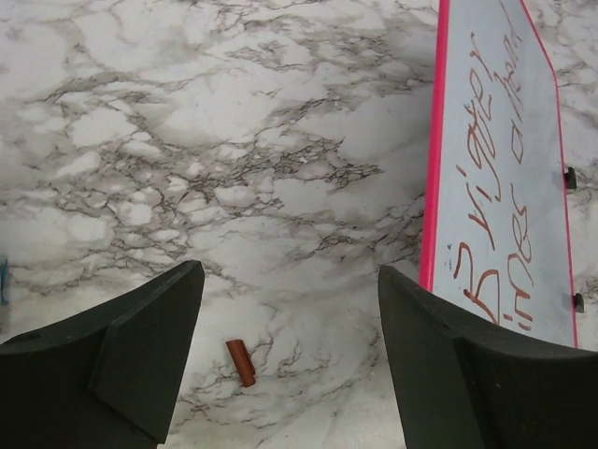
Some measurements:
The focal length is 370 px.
Compute the distance between the fingertips and the black clip located at x=570, y=177. Answer: 43.1 centimetres
The gripper needs to line up with the whiteboard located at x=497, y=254; what side-to-side move does that take? Answer: right 14.0 centimetres
find the forward offset of the whiteboard from the fingertips along the gripper's axis Answer: 6.3 centimetres
